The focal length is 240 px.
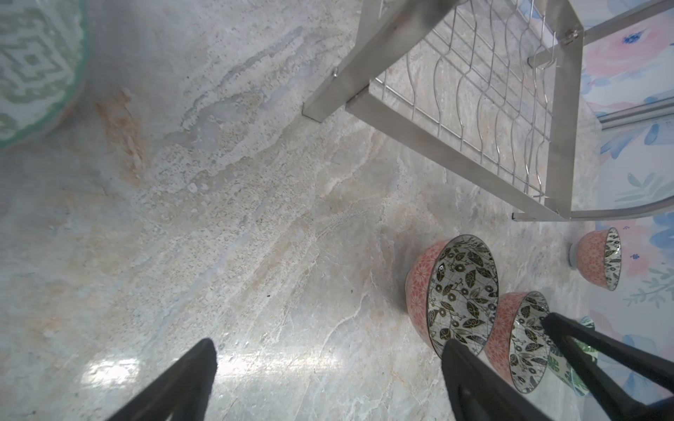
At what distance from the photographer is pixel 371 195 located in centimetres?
24.6

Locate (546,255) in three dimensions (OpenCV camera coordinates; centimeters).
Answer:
(41.4, 7.1, 45.4)

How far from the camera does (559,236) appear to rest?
1.590ft

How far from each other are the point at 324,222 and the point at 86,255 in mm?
161

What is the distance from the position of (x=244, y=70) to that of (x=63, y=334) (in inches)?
7.79

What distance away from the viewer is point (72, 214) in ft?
0.45

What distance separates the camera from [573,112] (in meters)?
0.35

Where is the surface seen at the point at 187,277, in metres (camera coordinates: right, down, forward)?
(-0.102, 0.040, 0.166)

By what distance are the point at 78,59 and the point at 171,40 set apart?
0.257 feet

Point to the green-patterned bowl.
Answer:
(32, 69)

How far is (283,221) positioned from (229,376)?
118 mm

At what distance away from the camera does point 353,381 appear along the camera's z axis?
0.768ft

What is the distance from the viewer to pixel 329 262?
0.22m

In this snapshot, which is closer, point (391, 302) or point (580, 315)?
point (391, 302)

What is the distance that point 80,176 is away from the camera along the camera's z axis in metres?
0.14

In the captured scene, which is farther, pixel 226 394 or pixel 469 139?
pixel 469 139

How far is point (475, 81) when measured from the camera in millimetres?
339

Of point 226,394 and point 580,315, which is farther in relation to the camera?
point 580,315
